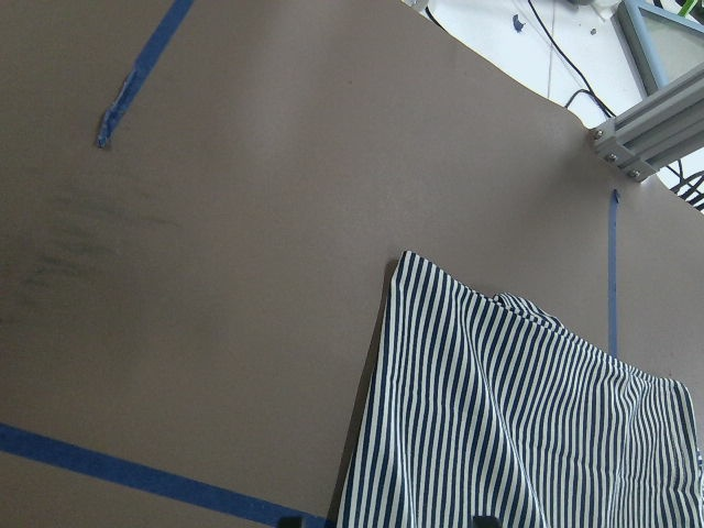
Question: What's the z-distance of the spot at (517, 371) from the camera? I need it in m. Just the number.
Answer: 0.358

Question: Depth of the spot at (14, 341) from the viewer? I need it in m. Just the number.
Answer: 0.226

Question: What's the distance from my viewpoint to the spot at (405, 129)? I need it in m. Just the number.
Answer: 0.386

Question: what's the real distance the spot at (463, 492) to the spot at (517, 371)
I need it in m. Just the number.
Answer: 0.094

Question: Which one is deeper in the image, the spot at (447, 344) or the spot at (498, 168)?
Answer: spot at (498, 168)

